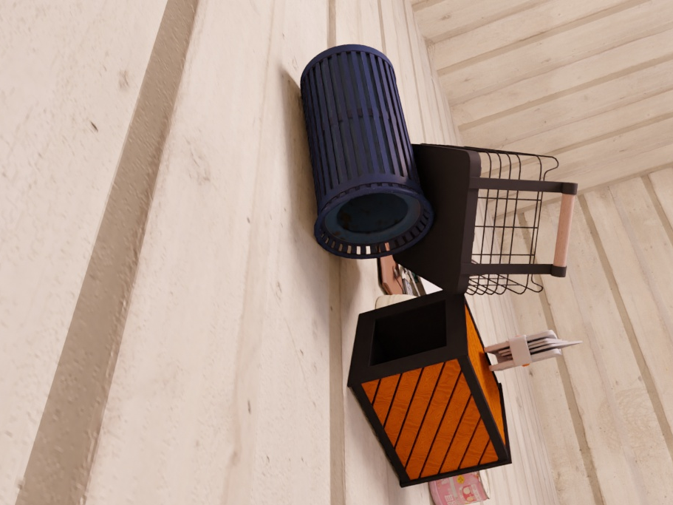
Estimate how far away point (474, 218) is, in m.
0.783
